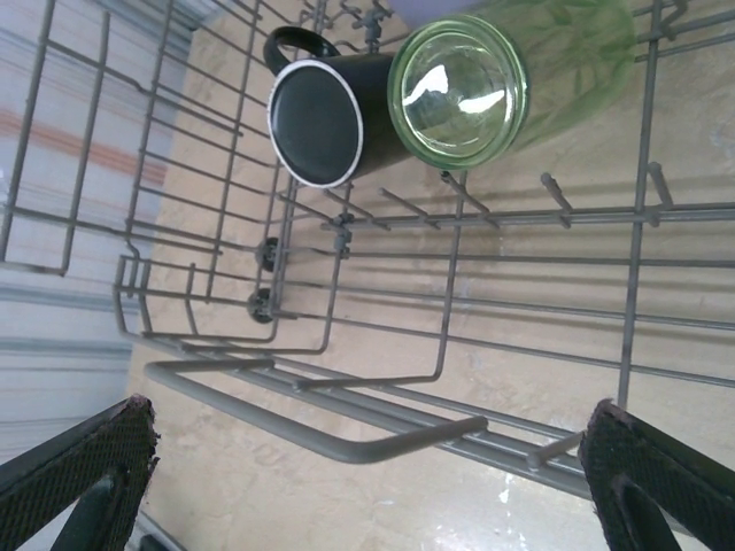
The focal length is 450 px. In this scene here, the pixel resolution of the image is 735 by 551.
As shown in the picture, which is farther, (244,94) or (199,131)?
(199,131)

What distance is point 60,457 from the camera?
0.068 meters

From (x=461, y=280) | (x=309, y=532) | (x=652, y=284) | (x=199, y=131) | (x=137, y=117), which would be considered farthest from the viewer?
(x=137, y=117)

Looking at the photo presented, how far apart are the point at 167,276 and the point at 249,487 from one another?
0.327 meters

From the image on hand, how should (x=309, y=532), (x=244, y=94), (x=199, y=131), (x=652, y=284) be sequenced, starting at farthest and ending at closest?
(x=199, y=131), (x=244, y=94), (x=309, y=532), (x=652, y=284)

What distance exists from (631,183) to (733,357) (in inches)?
4.36

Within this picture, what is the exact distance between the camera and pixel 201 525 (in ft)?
1.616

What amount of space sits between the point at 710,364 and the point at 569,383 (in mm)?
73

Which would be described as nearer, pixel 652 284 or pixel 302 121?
pixel 652 284

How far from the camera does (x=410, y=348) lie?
357mm

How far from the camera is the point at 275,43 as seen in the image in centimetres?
30.5

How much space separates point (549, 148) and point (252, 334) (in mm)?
344

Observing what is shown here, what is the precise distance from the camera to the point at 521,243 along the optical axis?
31.1cm

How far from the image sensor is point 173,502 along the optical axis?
1.755ft

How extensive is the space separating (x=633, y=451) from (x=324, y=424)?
351 mm

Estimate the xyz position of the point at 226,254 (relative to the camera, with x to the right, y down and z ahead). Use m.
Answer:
(-0.168, -0.022, 0.550)

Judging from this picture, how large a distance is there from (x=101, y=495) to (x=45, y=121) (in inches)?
28.99

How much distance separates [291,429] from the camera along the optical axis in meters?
0.131

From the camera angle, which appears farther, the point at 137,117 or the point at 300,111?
the point at 137,117

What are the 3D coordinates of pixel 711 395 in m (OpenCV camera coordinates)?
(0.180, 0.064, 0.233)

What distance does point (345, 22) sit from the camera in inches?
18.52

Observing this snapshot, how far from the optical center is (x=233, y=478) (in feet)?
1.539

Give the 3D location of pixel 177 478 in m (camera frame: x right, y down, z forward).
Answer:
(-0.224, 0.246, 0.538)
